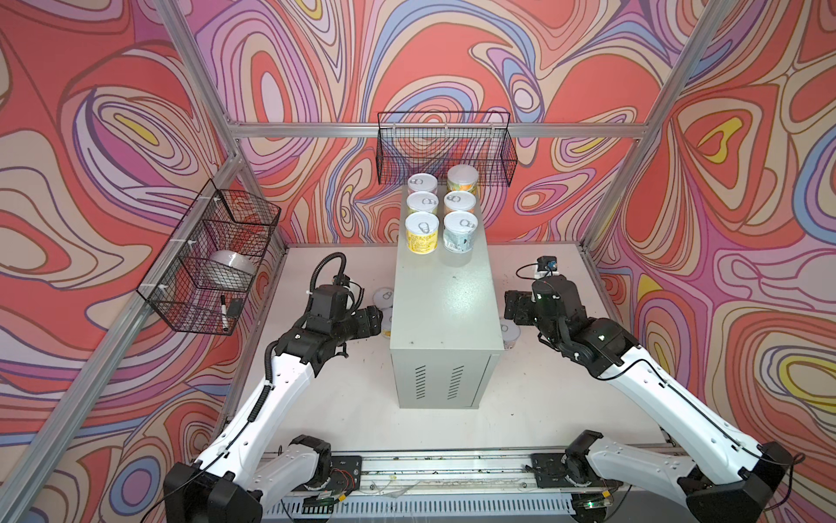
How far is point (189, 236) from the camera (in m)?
0.723
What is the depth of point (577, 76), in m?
0.840
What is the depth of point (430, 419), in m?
0.828
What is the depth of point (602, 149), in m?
1.003
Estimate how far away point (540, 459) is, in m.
0.766
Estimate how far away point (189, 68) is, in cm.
76.9
